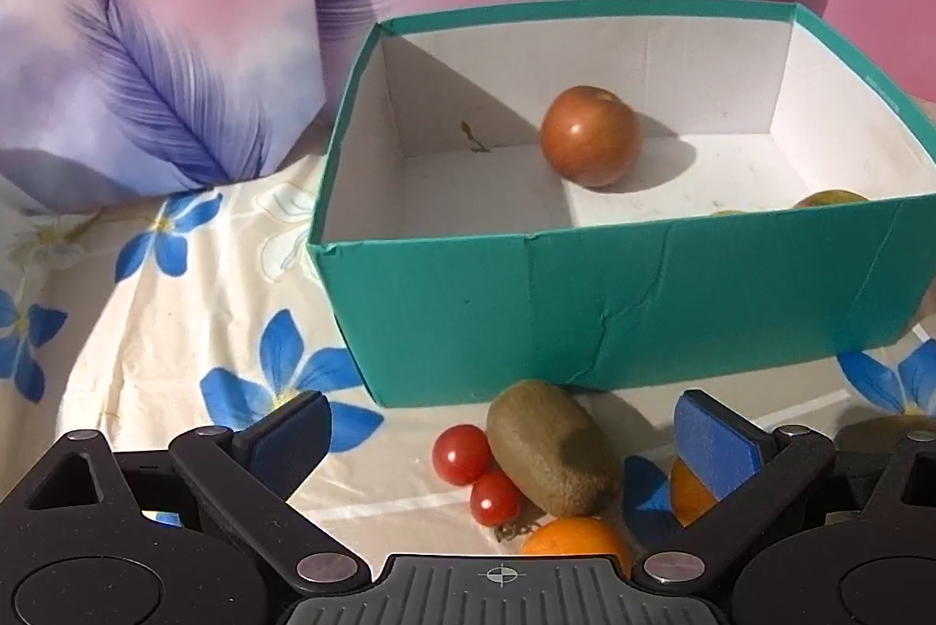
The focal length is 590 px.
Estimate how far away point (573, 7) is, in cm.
34.3
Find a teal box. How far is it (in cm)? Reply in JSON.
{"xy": [469, 272], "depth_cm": 20.6}
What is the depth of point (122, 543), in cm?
5.6
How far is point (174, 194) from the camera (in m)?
0.410
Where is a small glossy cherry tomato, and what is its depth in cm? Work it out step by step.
Location: (460, 450)
Edge pixels: (451, 426), (469, 483)
Apparent size = sqrt((469 - 451)**2 + (483 - 426)**2) = 60 px
Real size ~ 2.5 cm
Distance from the camera = focal length * real size / apparent size = 590 * 2.5 / 60 = 24.6 cm
